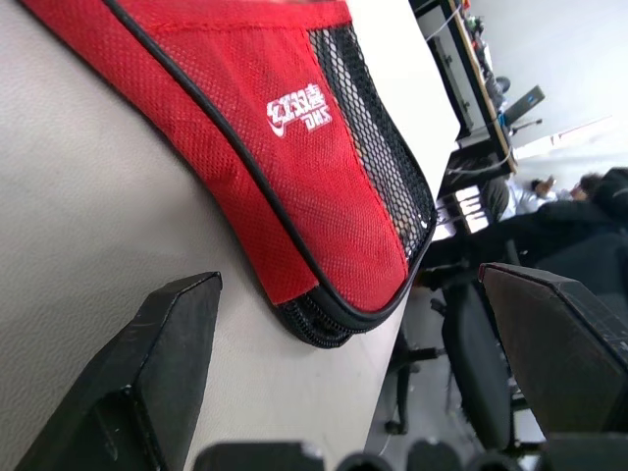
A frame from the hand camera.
The photo places pixel [259, 365] at a depth of 12 cm.
The photo places pixel [364, 357] at a depth of 18 cm.
The photo places pixel [81, 311] at a depth of 8 cm.
The photo places pixel [36, 386] at a depth of 7 cm.
